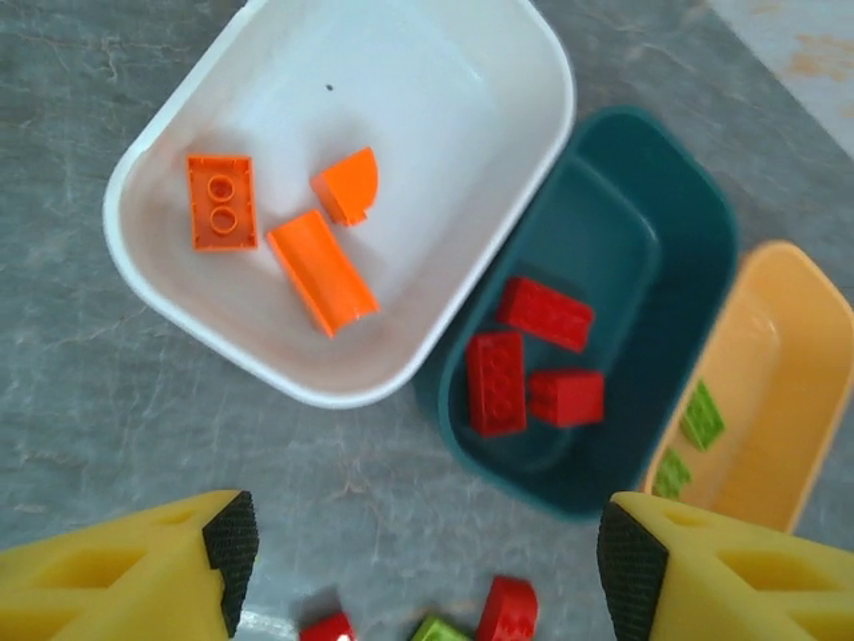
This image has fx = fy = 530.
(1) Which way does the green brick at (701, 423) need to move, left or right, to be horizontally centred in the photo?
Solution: Left
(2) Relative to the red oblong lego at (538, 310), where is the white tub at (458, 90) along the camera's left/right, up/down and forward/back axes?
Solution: Left by 5.4 cm, then up by 14.0 cm, then back by 1.5 cm
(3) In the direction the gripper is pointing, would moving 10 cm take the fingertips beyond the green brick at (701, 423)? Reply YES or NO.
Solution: NO
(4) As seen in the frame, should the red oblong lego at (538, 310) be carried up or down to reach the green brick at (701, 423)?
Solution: Down
